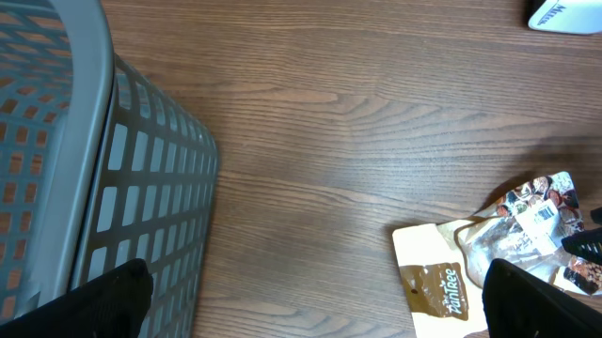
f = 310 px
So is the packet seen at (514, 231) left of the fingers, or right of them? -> right
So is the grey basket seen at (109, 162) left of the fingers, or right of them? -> left
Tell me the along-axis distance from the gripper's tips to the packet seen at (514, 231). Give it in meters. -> 0.202 meters
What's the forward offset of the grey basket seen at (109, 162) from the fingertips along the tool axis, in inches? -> 3.1 inches
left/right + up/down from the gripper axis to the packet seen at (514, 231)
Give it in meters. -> right 0.237 meters and down 0.137 meters
